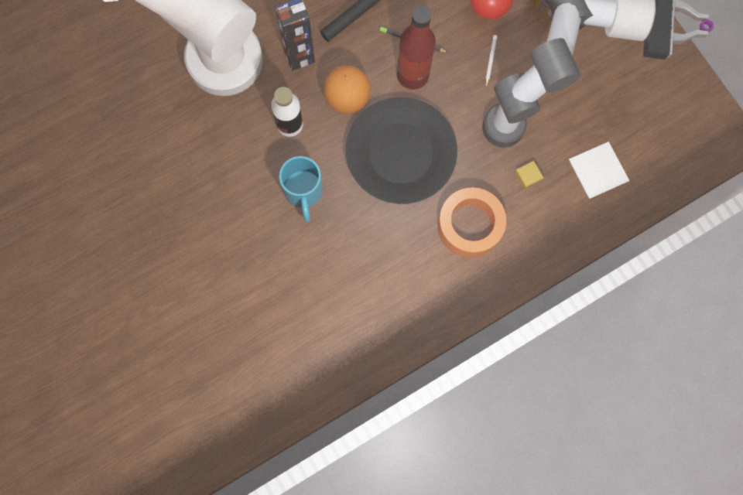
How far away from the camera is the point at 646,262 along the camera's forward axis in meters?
1.12

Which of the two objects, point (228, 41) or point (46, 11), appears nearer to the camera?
point (228, 41)

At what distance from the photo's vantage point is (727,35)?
2.46m

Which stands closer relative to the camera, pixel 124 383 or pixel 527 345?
pixel 124 383

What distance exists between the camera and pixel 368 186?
1502 millimetres

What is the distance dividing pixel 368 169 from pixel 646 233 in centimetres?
111.2

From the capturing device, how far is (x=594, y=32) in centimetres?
158.9

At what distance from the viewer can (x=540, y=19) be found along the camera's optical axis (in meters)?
1.59

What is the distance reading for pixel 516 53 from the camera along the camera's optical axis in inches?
62.14

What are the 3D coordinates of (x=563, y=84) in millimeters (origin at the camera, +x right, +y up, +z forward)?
(298, 252, 1320)

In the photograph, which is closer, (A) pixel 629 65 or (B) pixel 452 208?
(B) pixel 452 208

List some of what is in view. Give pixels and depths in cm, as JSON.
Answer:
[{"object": "pen", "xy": [491, 59], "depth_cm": 156.8}, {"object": "bottle", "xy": [286, 112], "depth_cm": 143.6}]

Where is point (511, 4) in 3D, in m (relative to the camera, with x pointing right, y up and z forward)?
(0.256, 0.444, 1.553)

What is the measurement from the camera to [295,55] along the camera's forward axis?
1.51 metres

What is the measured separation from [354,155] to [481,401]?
0.96 m

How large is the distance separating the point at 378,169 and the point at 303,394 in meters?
0.41

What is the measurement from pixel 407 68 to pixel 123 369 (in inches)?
27.94

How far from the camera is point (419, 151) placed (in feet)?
5.03
